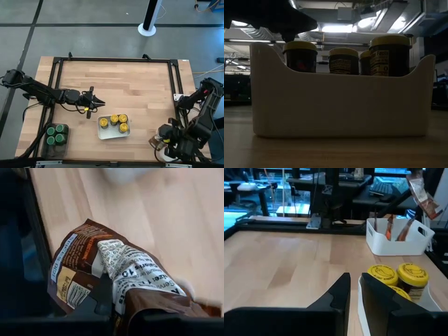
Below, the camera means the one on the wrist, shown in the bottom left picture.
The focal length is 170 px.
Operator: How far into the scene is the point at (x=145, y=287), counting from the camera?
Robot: 83 millimetres
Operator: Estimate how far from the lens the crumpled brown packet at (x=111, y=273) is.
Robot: 98 millimetres
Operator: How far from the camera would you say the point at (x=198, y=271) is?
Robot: 302 millimetres
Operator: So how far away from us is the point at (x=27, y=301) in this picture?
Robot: 329 millimetres
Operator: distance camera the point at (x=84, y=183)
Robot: 325 millimetres
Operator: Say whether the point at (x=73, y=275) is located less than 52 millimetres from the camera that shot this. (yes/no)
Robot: no
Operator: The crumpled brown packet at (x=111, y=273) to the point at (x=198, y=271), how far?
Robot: 252 millimetres
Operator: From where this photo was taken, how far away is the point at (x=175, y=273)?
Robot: 305 millimetres
